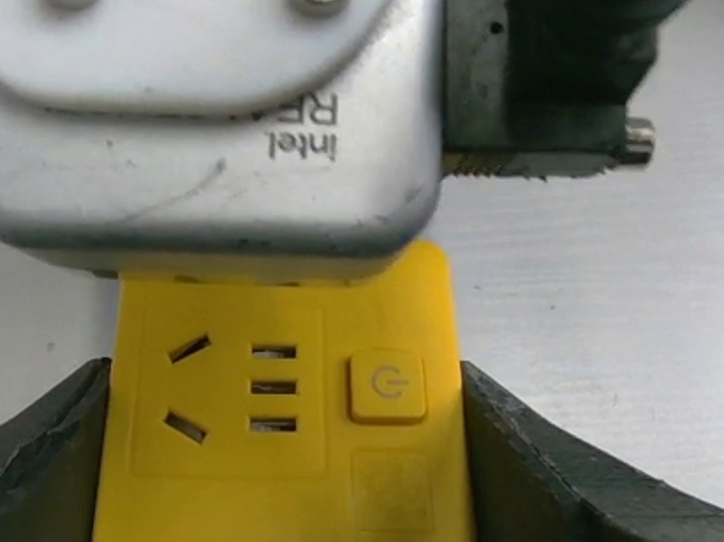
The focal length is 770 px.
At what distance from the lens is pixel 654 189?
28.6 cm

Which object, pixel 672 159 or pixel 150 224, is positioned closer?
pixel 150 224

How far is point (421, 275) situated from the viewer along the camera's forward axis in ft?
0.432

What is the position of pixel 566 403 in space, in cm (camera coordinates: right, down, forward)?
(6.3, 4.2, 24.4)

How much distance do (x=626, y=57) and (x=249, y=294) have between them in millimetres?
70

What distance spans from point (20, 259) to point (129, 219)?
0.698ft

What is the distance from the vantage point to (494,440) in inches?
4.32

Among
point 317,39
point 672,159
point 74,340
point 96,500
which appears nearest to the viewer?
point 317,39

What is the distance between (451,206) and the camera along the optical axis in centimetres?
27.8

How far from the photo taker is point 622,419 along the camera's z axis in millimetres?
243

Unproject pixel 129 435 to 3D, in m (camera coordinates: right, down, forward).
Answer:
(-0.036, 0.025, 0.114)

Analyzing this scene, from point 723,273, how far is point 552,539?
21.1 centimetres

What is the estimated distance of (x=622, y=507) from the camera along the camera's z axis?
80mm

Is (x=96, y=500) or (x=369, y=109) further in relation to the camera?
(x=96, y=500)

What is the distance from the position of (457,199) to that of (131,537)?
0.641ft

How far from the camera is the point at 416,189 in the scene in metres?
0.075

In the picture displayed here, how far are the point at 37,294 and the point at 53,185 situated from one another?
20.0 centimetres

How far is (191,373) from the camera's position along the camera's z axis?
119mm

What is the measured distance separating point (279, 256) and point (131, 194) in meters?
0.015

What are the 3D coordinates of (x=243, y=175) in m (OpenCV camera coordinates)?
(-0.011, -0.009, 0.073)

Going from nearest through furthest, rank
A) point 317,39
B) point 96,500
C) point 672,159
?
point 317,39
point 96,500
point 672,159

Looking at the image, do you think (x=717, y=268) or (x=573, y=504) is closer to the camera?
(x=573, y=504)

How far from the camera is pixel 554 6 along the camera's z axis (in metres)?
0.075
